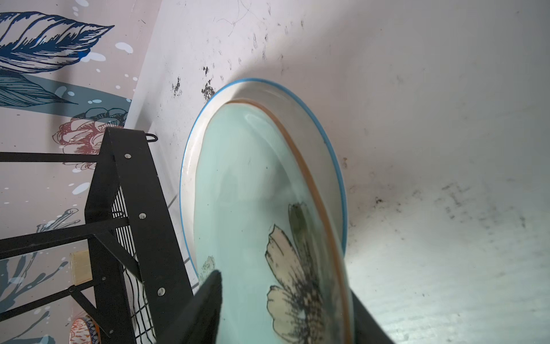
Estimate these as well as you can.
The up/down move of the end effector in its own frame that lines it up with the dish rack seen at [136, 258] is 5 in down.
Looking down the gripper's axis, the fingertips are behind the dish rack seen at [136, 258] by 4 in.
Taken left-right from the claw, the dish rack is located 7 in to the left.
